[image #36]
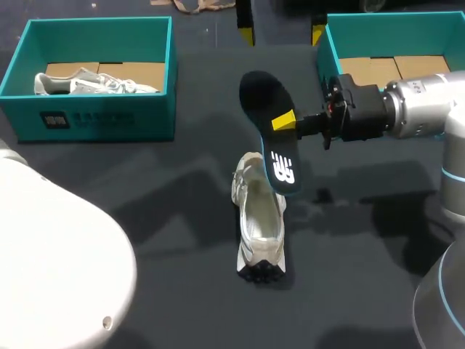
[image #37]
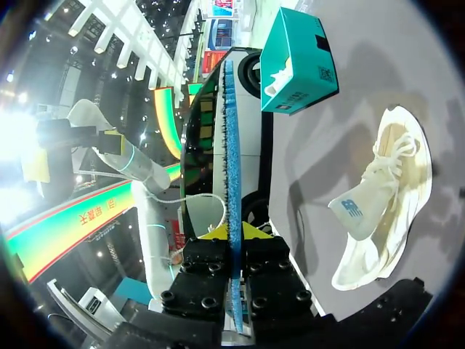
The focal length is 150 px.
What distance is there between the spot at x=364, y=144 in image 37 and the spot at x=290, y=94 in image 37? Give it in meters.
0.26
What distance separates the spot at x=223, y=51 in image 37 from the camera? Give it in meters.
5.66
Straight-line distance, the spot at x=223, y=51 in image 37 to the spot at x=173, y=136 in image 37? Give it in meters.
4.54
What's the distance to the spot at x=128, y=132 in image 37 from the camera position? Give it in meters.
4.98
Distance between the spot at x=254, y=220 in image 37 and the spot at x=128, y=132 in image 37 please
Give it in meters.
5.65
